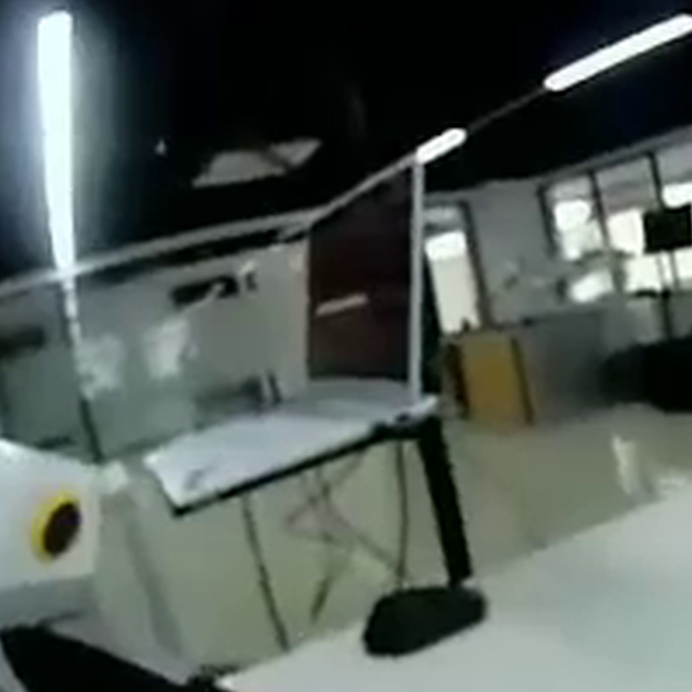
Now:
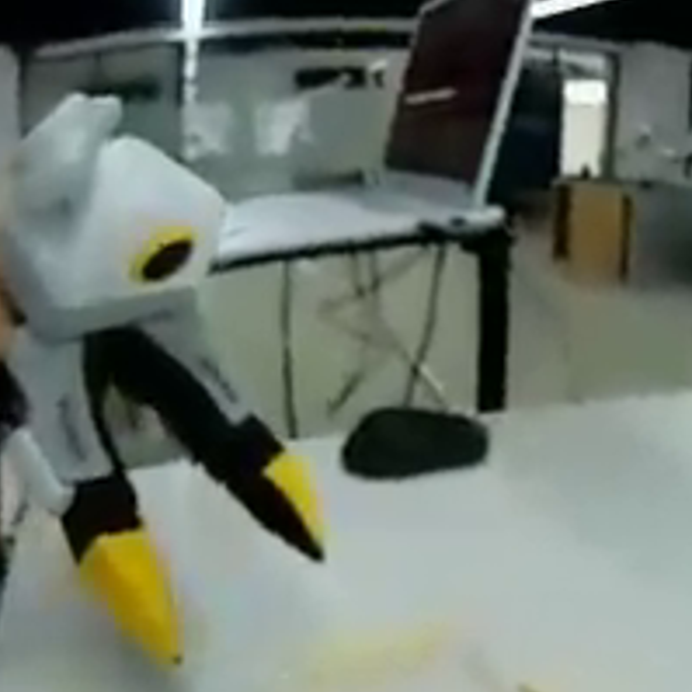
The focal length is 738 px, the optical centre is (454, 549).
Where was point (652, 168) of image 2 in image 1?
[527, 304]
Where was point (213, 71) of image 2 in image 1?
[94, 306]
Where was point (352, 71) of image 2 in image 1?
[224, 279]
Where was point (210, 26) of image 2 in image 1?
[83, 262]
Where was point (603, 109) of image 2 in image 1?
[466, 259]
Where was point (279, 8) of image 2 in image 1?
[145, 232]
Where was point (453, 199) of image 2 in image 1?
[391, 397]
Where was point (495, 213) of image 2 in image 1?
[432, 401]
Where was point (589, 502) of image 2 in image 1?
[585, 626]
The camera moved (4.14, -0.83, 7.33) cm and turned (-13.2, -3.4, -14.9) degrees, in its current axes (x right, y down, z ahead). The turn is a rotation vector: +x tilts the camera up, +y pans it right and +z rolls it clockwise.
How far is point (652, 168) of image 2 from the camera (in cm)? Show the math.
In image 1: (527, 304)
Lens distortion: too large to triangulate
Depth ≈ 471.4 cm
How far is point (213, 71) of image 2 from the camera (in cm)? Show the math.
In image 1: (94, 306)
Lens distortion: too large to triangulate
Depth ≈ 430.8 cm
